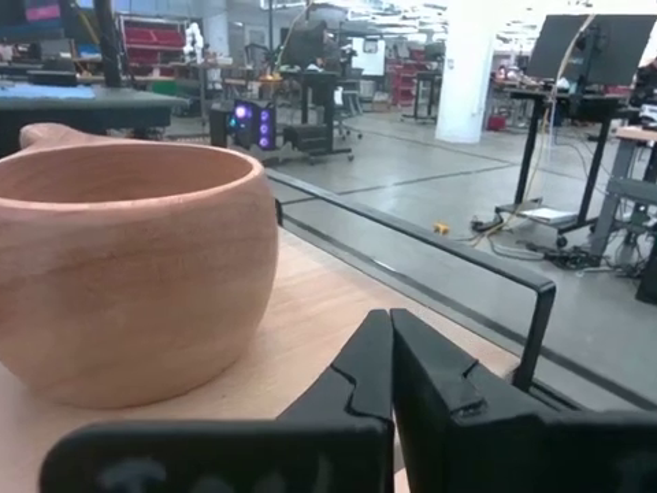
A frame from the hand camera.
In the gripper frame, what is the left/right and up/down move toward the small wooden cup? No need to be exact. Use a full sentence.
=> To center the small wooden cup on the tool axis, the gripper moves 63mm to the left and 24mm up.
